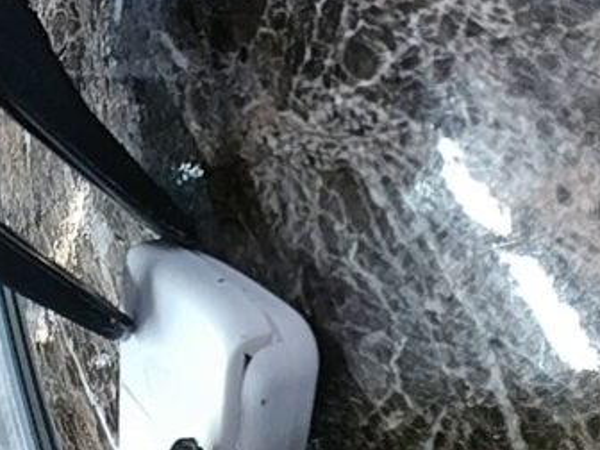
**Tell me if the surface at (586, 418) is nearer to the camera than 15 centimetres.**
Yes

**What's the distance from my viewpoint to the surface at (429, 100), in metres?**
0.08 metres

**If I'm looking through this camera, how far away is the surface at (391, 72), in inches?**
3 inches

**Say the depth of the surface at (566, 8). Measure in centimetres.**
6 centimetres

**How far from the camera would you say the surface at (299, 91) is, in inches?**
4 inches

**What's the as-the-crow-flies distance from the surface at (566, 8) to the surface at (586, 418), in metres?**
0.05 metres

